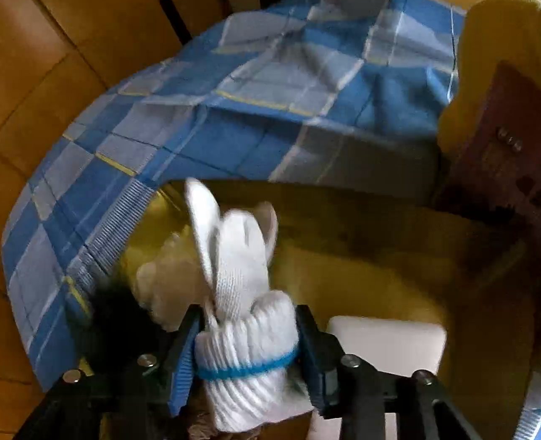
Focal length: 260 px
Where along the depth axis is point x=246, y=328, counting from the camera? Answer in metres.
0.086

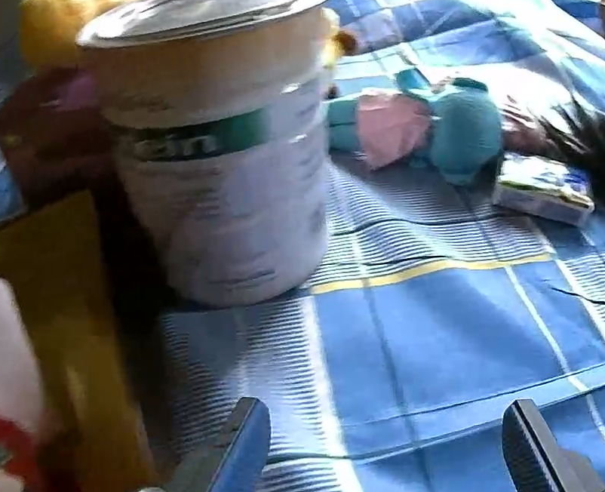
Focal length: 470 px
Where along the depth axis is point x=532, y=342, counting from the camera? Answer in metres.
0.234

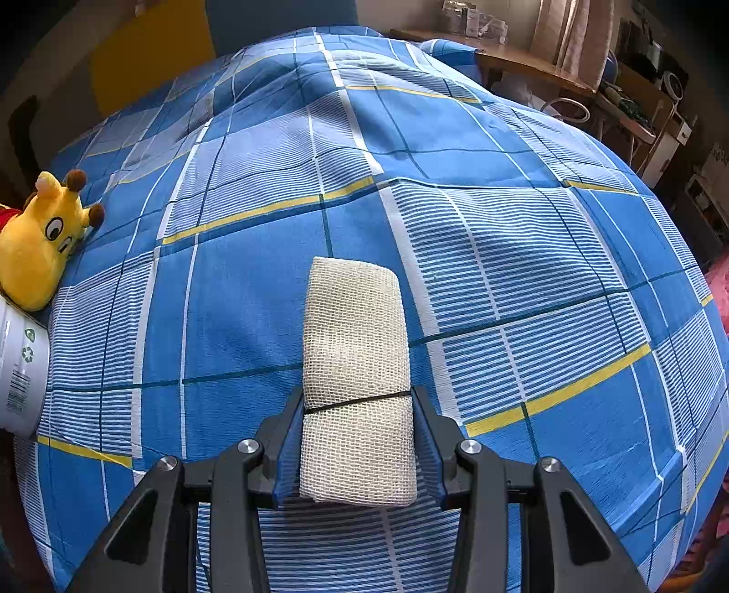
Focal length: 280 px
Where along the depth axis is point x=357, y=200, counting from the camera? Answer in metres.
0.169

